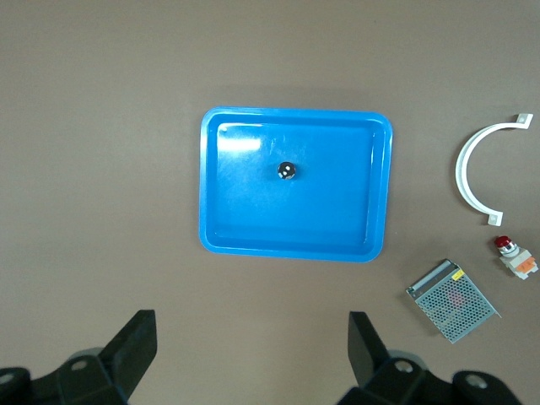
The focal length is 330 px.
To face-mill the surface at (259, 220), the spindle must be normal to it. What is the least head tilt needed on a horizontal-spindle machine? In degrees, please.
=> 90
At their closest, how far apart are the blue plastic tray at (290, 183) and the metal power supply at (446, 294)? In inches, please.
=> 3.7
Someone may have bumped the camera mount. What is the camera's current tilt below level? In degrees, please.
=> 82
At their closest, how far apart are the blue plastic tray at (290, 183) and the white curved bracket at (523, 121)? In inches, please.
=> 4.7
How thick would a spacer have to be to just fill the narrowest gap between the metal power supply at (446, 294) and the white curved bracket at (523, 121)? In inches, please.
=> 3.6
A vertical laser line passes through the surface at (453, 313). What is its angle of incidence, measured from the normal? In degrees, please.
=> 2
